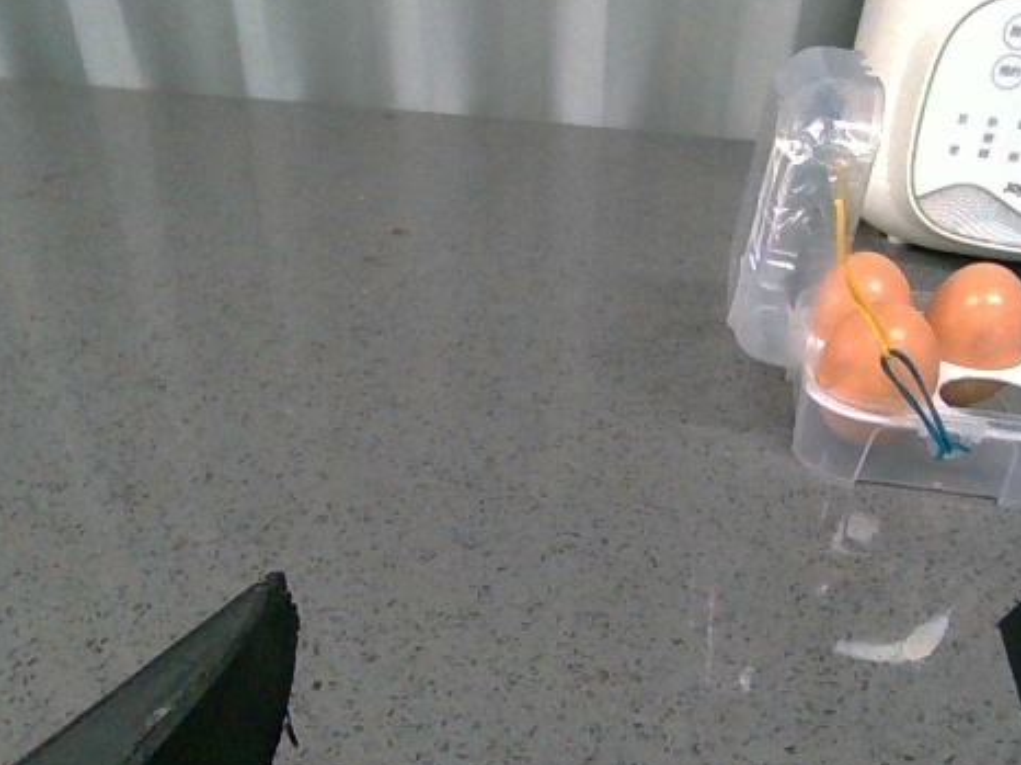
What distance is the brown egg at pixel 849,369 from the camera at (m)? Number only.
0.317
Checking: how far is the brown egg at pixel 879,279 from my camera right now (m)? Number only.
0.345
